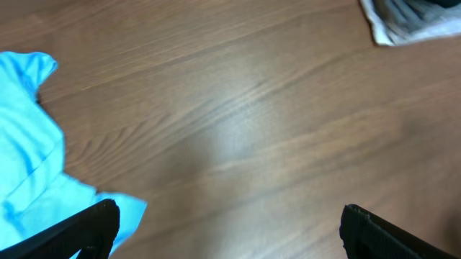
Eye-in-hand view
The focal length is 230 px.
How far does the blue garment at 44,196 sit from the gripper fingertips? 428 millimetres
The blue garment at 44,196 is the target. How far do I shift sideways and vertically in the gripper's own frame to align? 309 millimetres left; 195 millimetres down
